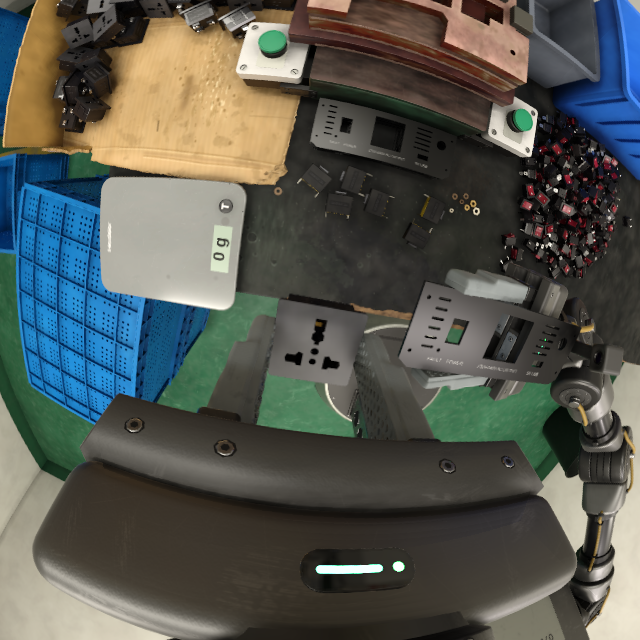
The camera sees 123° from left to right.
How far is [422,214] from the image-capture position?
351mm

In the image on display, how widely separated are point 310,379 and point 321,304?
4.3 centimetres

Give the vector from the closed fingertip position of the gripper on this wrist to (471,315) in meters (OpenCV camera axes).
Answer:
(0.102, -0.014, 0.027)

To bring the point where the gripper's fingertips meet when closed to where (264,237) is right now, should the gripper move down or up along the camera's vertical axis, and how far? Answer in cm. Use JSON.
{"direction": "up", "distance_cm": 11.7}

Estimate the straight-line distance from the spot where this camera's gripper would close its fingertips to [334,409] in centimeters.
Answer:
103.8

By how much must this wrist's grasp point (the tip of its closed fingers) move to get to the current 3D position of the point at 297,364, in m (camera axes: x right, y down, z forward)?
(-0.010, 0.012, 0.002)

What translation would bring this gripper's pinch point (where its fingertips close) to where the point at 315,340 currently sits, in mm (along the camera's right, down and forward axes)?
(0, 0, 1)

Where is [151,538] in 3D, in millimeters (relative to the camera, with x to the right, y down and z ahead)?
(-26, 34, 32)

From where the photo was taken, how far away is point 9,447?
1.305 metres

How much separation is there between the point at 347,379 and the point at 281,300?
0.057 metres

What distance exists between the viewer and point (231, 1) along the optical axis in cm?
20.3

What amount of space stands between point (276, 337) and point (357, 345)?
41 millimetres

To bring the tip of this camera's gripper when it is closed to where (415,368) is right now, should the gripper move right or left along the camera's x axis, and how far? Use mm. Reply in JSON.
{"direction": "right", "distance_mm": 70}

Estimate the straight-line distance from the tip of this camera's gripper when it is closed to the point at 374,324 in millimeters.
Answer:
859

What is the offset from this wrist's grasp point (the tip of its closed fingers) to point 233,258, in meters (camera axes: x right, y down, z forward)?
(-0.107, -0.089, 0.207)

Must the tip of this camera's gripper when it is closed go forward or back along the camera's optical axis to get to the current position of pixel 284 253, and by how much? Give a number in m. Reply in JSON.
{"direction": "forward", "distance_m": 0.225}

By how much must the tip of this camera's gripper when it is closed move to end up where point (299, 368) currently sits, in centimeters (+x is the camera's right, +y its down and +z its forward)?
(-0.9, 1.4, 0.2)

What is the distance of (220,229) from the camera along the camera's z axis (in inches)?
13.50

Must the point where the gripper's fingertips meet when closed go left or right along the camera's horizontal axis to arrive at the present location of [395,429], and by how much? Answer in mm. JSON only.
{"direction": "right", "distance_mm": 26}

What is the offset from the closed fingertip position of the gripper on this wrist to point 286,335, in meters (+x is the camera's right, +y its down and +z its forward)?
(-0.014, -0.003, -0.006)
